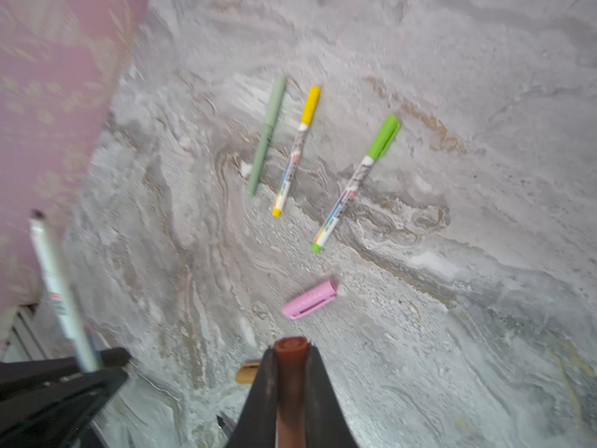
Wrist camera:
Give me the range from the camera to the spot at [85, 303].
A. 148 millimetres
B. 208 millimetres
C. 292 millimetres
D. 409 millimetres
D
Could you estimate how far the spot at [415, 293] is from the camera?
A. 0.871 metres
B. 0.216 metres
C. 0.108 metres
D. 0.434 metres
B
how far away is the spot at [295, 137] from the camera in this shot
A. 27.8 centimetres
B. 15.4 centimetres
A
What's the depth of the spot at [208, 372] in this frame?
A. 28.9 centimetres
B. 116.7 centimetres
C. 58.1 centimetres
A
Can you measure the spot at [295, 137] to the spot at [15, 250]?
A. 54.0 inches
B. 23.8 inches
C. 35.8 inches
B
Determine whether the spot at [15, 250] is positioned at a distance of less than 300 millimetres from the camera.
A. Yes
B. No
B
